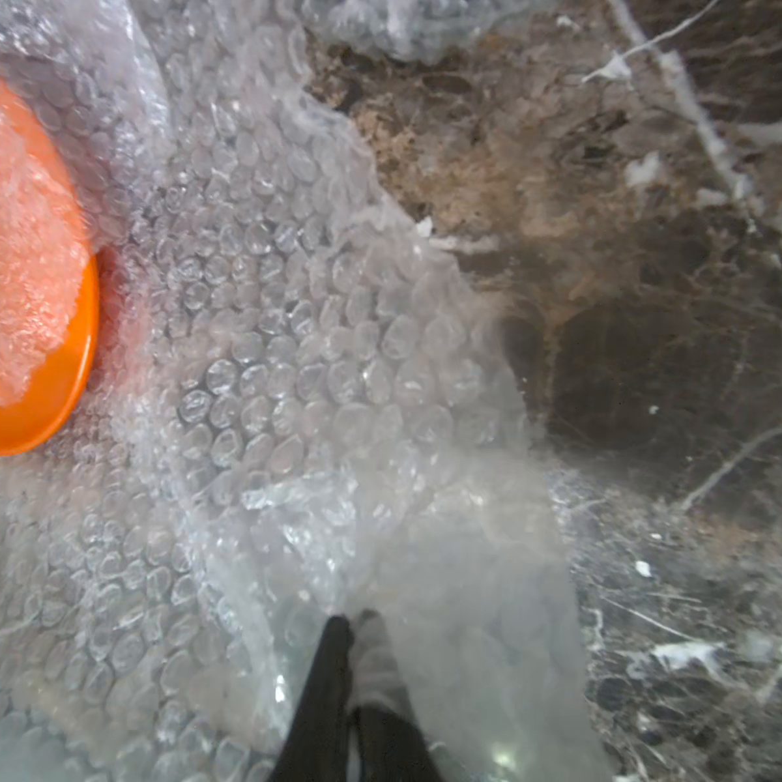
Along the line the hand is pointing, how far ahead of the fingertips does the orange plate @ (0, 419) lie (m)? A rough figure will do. 0.10 m more.
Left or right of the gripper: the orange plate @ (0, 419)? Left for the orange plate @ (0, 419).
